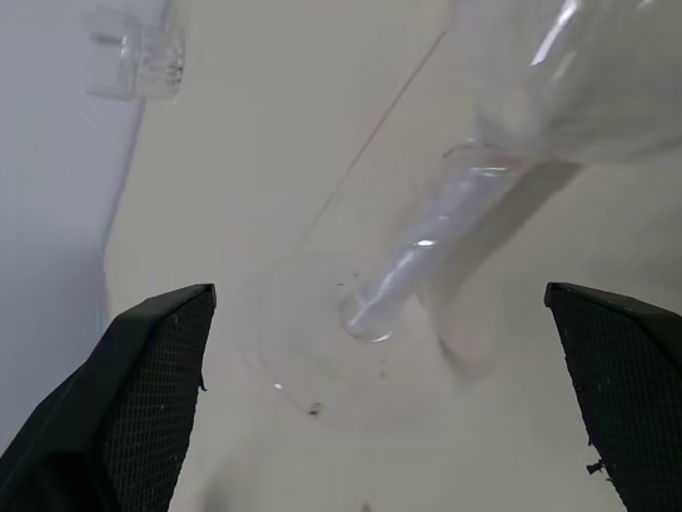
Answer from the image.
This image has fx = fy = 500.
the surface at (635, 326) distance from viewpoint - 75 mm
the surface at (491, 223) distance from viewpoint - 151 mm
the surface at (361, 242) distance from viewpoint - 208 mm
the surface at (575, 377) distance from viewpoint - 93 mm
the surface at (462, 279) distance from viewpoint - 160 mm
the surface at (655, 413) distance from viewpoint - 70 mm
